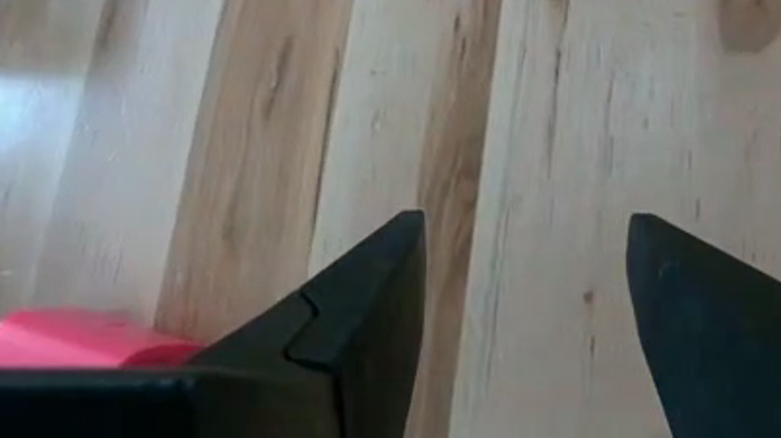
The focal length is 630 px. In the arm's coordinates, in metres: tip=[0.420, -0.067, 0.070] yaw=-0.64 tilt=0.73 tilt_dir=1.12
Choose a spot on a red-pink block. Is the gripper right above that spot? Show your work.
Red-pink block: pixel (39, 338)
Going straight down, the gripper lands at: (542, 289)
Gap right in the picture ≈ -0.118 m
Gap up in the picture ≈ -0.012 m
Picture right, in the arm's axes = (cos(yaw), sin(yaw)) = (cos(-0.64), sin(-0.64)) = (0.802, -0.597)
Picture up, in the arm's axes = (-sin(yaw), cos(yaw)) = (0.597, 0.802)
Move = gap right × picture right + gap up × picture up = -0.118 × (0.802, -0.597) + (-0.012) × (0.597, 0.802) = (-0.102, 0.061) m
New position = tip + move = (0.420, -0.067) + (-0.102, 0.061) = (0.318, -0.006) m
Length of the move = √((-0.102)² + 0.061²) = 0.119 m
Lined up (within 0.02 m)? 0.119 ≥ 0.02, so no
